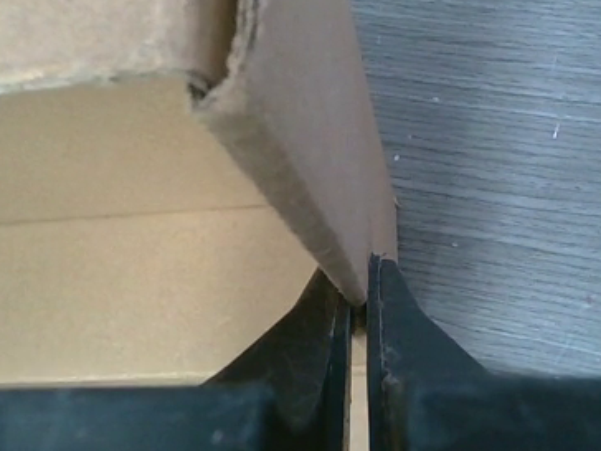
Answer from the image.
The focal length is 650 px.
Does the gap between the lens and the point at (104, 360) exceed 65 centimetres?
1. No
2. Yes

1

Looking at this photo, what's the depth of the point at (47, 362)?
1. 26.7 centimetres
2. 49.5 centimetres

1

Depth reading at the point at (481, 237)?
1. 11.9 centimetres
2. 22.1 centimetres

2

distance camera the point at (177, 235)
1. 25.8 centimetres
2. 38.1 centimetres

1

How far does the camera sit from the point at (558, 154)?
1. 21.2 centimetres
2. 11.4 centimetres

1

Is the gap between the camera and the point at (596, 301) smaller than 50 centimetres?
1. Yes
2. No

1

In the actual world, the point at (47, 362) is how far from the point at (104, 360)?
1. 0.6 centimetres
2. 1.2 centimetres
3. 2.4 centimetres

3

